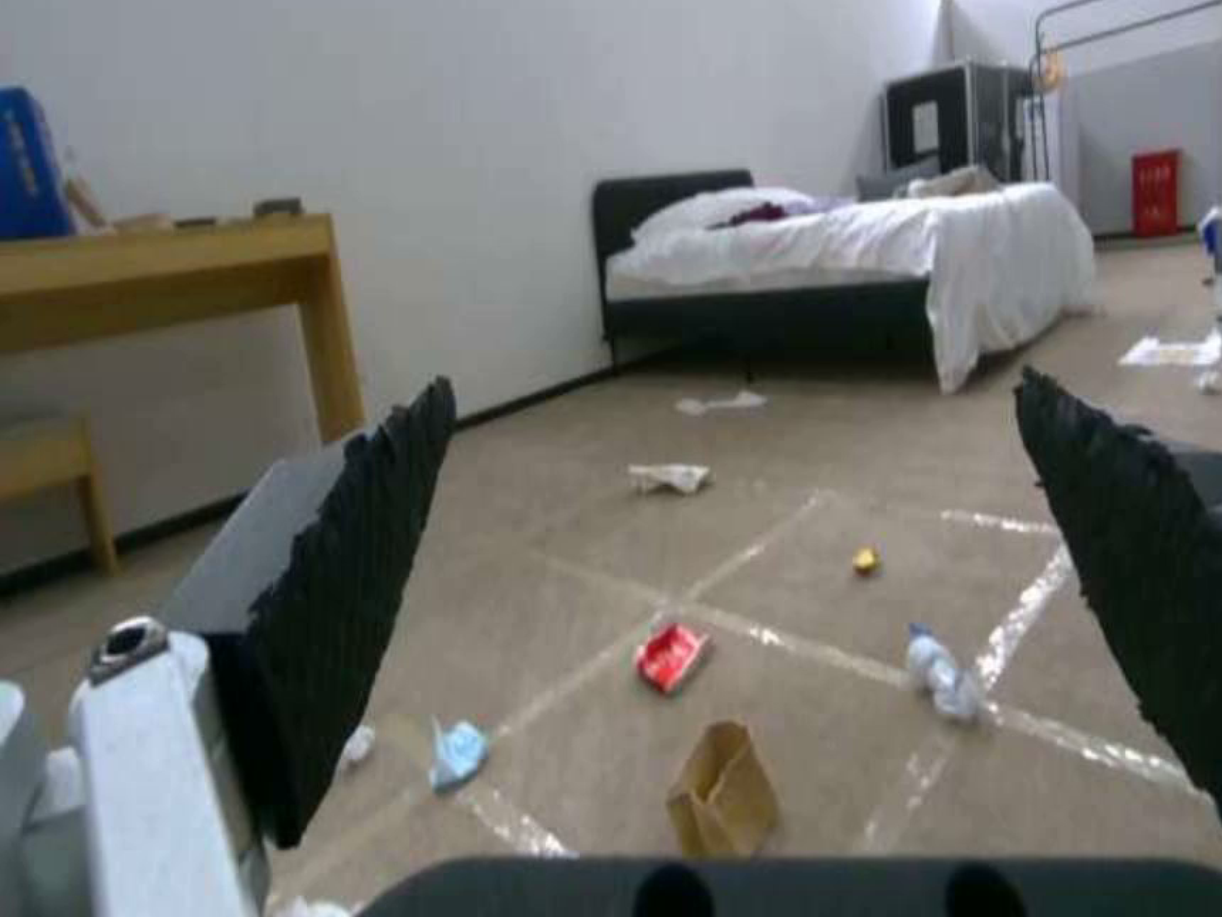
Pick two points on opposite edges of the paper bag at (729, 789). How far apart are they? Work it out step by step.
Physical span ~ 13.2 cm
Edge pixels: (668, 814), (767, 775)
Span in the image = sqrt((767 - 668)**2 + (814 - 775)**2) = 106 px
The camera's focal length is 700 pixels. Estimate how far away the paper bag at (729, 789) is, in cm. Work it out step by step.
Depth = focal length * physical span / span in the image = 700 * 13.2 / 106 = 87.2 cm
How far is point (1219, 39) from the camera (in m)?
5.283
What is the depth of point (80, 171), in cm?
222.5
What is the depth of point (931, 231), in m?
2.493
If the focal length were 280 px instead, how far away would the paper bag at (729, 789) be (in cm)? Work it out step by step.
Depth = focal length * physical span / span in the image = 280 * 13.2 / 106 = 34.9 cm
